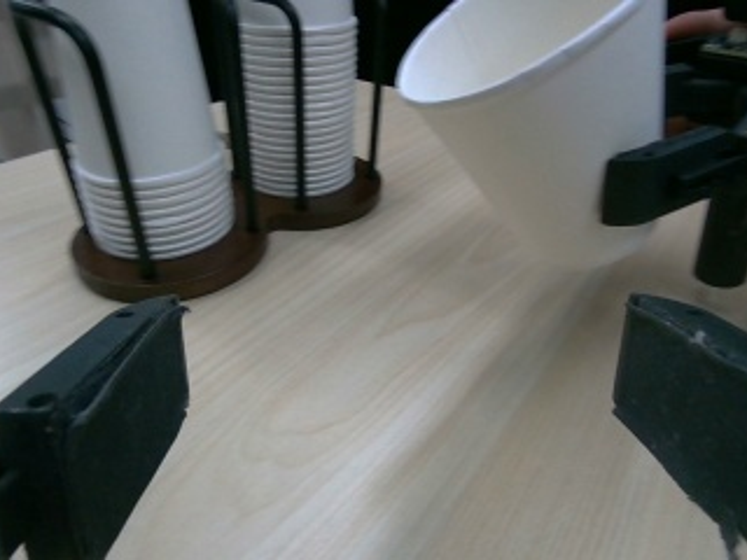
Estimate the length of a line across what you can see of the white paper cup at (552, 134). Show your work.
Real size ≈ 7.0 cm
Edges: (437, 134), (659, 134)
Size in pixels = 659 - 437 = 222 px
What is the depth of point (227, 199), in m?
0.277
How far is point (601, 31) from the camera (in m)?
0.123
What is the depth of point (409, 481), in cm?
17.5
